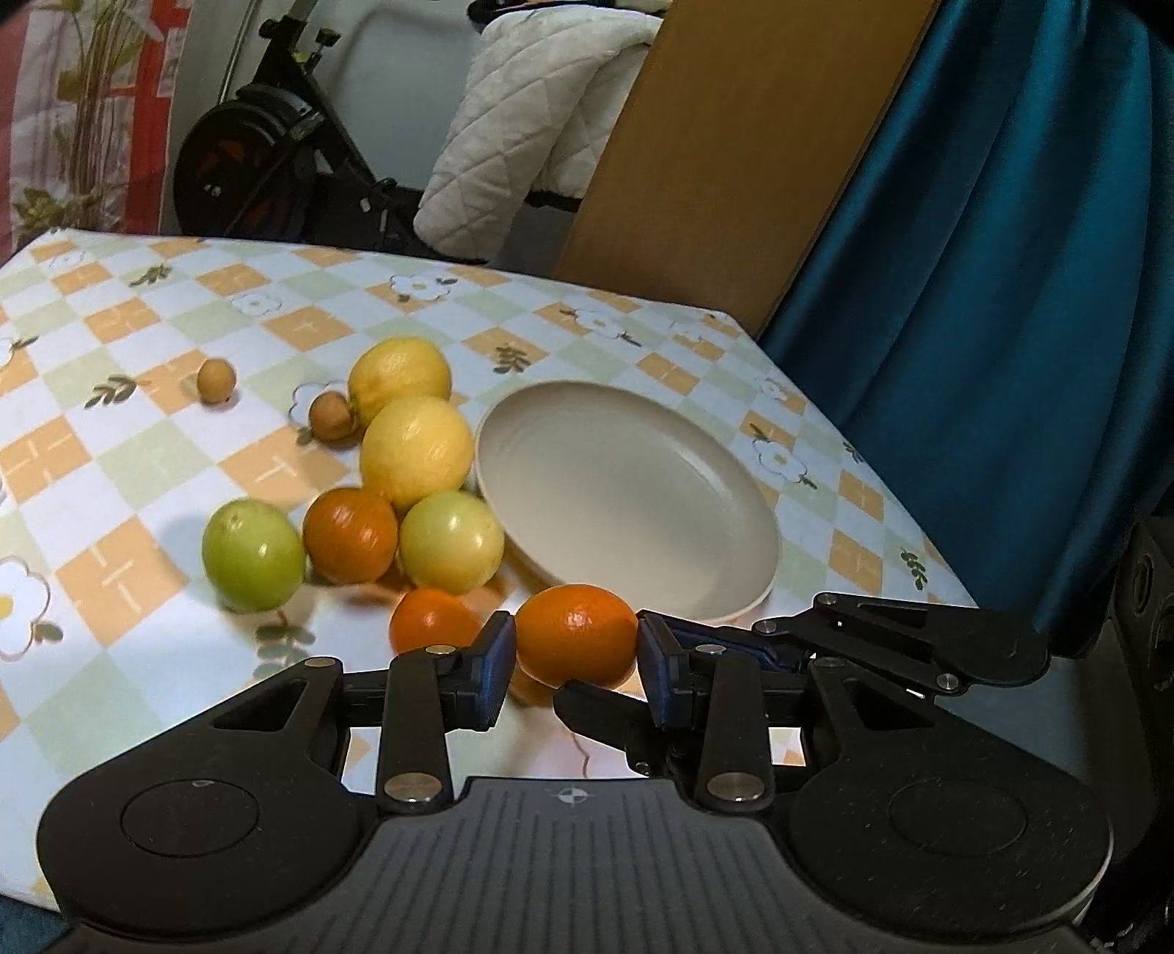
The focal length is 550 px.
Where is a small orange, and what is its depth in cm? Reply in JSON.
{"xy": [430, 617], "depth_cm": 20.4}
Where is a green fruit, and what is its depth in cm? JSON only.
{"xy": [254, 555], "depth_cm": 18.5}
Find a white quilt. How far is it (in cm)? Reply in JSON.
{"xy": [552, 78], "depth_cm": 65.3}
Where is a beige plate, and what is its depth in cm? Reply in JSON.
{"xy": [609, 492], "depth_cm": 33.9}
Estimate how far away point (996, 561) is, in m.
0.442
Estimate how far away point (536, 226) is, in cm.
107.4
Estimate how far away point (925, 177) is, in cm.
51.4
